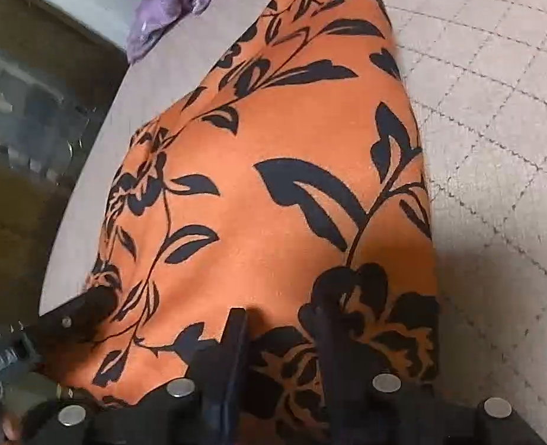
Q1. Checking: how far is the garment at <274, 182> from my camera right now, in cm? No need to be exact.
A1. 14 centimetres

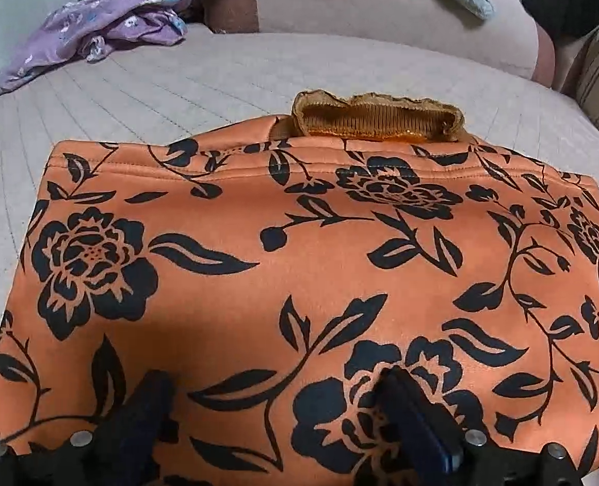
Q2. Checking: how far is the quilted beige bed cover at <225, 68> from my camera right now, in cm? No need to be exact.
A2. 34 centimetres

